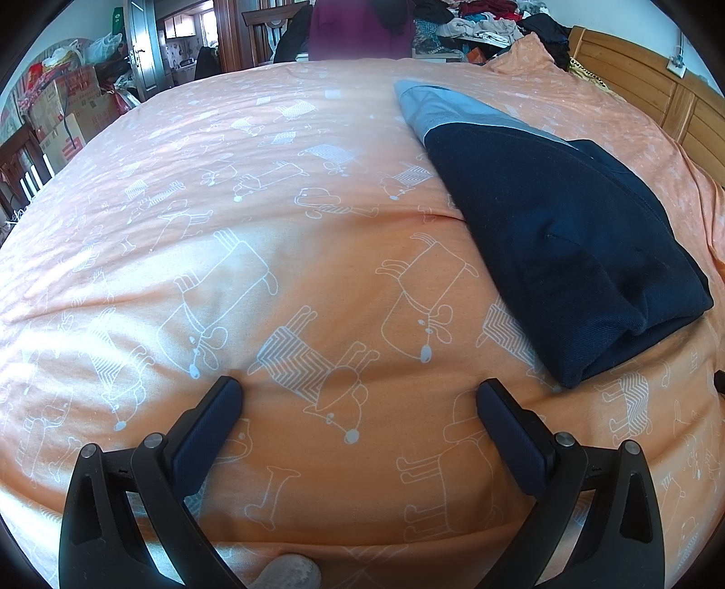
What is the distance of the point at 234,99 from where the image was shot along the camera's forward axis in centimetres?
34.3

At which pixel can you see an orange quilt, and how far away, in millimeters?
[316, 253], 133 millimeters

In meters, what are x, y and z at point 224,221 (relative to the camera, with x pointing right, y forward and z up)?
(-0.080, 0.147, 0.049)

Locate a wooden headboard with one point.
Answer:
(680, 104)

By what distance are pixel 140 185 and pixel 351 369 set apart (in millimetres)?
266

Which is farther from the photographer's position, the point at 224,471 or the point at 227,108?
the point at 227,108

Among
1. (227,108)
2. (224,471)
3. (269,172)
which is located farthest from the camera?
(227,108)

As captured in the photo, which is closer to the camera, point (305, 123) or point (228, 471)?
point (228, 471)

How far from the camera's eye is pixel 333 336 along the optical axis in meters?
0.110

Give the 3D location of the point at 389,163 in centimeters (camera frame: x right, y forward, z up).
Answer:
(2.3, 19.0, 10.4)

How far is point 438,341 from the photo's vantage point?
0.112 m

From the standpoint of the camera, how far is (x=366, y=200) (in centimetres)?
15.9

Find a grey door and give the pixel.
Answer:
(140, 49)

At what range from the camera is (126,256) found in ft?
0.438

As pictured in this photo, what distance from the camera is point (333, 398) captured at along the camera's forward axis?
0.099m

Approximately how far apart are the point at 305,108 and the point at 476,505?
0.382 metres

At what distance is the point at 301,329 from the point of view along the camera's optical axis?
0.367 feet

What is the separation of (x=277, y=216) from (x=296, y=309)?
6.5 cm

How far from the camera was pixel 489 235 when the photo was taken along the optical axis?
0.446 ft

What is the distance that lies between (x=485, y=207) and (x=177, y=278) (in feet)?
0.569
